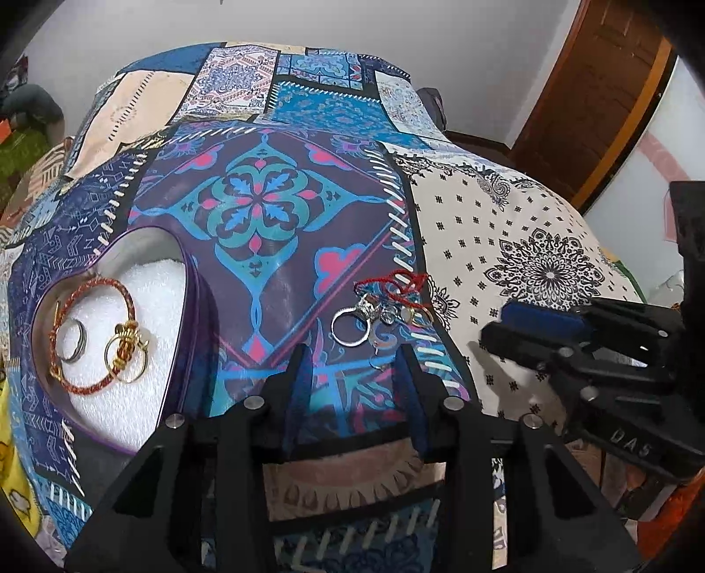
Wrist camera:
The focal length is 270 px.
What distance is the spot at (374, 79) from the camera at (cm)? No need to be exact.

50

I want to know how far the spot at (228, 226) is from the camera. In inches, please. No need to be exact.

6

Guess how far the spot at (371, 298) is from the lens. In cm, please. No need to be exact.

15

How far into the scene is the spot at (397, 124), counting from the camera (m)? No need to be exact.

0.44

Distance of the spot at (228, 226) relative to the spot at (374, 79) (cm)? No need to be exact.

58

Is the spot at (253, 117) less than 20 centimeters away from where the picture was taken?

No.

